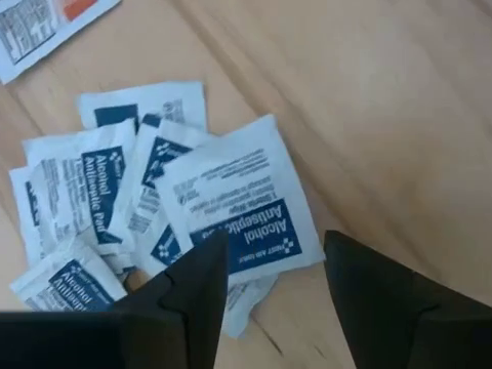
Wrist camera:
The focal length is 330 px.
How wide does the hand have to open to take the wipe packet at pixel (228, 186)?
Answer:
Roughly 0.048 m.
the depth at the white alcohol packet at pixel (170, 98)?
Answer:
0.122 m, roughly.
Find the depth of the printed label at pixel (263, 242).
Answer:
I'd say 0.114 m.
